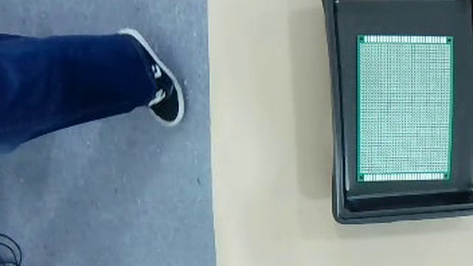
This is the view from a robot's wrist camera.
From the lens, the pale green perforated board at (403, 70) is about 377 millimetres away.
